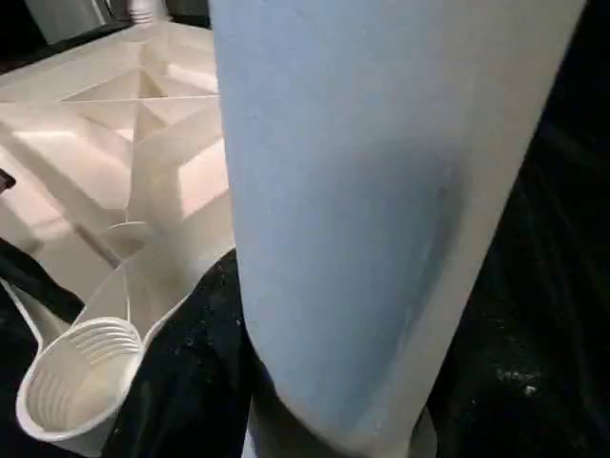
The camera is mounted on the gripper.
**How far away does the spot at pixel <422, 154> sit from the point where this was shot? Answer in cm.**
4.6

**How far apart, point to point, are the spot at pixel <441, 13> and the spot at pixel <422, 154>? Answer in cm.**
1.5

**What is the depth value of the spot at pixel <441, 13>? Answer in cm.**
3.9

